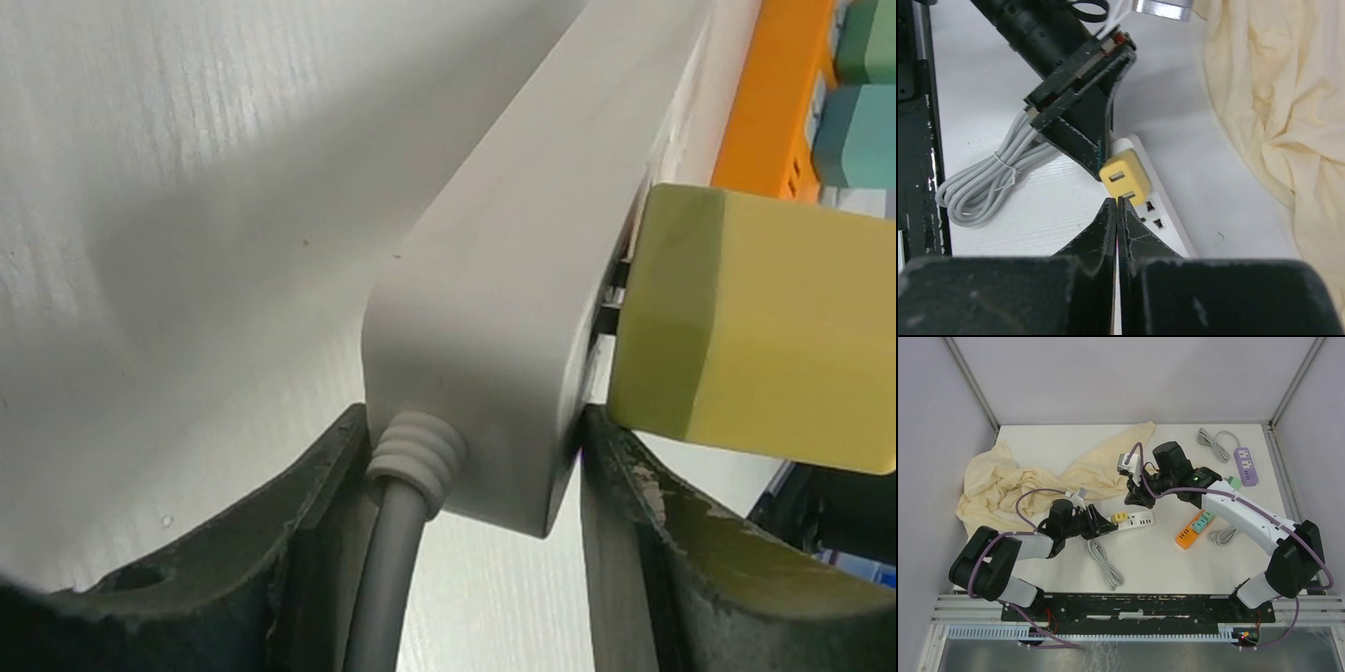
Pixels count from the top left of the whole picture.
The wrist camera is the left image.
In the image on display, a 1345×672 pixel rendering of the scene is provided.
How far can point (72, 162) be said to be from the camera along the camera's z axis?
0.127 metres

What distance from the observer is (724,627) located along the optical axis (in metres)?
0.054

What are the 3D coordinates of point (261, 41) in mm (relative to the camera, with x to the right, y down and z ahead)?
(-35, -56, 150)

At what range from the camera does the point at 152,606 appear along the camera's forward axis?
6.2 centimetres

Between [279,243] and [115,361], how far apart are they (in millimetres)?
40

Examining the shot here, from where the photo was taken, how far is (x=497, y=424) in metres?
0.117

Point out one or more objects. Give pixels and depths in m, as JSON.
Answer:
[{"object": "strip", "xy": [526, 264], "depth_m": 0.118}, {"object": "yellow plug", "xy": [773, 327], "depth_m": 0.109}]

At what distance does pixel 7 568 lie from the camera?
5.02 inches

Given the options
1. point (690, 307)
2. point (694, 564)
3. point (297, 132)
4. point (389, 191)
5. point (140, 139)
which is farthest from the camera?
point (389, 191)

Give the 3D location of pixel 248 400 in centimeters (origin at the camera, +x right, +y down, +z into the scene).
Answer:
(-3.9, 1.3, 15.9)

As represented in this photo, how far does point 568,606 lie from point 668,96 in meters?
0.188

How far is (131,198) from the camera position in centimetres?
13.5

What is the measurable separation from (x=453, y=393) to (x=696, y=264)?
0.042 m

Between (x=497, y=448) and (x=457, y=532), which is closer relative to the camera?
(x=497, y=448)

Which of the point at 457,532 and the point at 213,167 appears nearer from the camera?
the point at 213,167

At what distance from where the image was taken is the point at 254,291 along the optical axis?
0.157 m

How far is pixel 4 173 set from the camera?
11.9cm

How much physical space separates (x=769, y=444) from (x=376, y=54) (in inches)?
4.56
